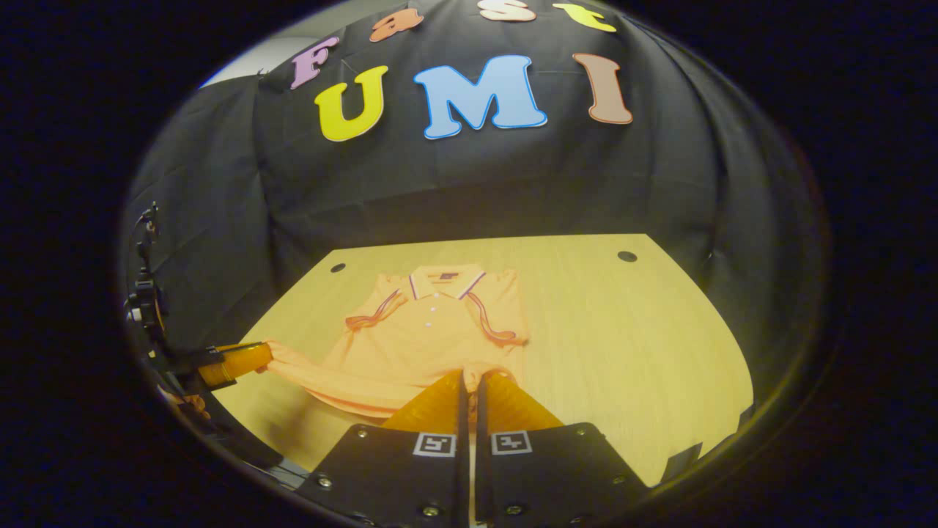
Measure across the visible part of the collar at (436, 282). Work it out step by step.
Real span ≈ 15.7 cm
Edge pixels: (410, 283), (478, 281)
Span in pixels = √((478 − 410)² + (283 − 281)²) = 68 px
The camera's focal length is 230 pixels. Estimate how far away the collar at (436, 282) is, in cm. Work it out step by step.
Distance = focal length × real span / span in pixels = 230 × 15.7 / 68 = 53.1 cm
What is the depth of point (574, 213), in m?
0.63
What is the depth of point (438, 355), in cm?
35.4
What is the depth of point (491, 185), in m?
0.62
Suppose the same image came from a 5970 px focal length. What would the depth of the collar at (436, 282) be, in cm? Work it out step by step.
Distance = focal length × real span / span in pixels = 5970 × 15.7 / 68 = 1378.4 cm
